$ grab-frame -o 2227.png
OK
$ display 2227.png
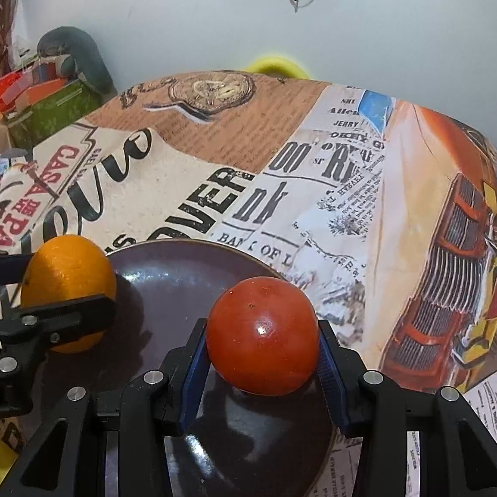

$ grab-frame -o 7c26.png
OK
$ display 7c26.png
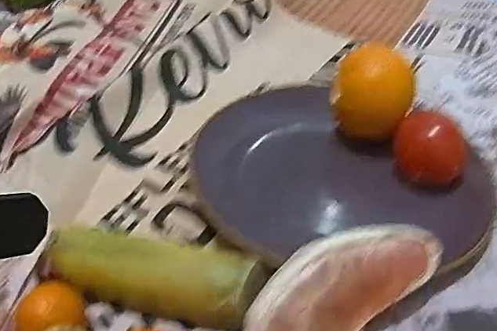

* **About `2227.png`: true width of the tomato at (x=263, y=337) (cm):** 4.4
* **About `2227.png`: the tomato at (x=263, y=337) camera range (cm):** 9.0
